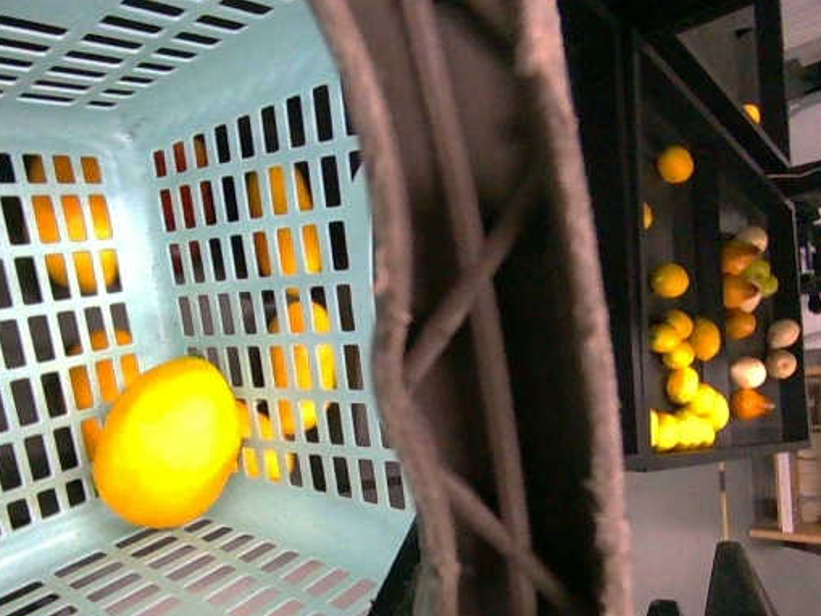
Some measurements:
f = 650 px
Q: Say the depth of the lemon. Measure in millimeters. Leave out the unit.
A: 291
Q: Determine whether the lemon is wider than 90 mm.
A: no
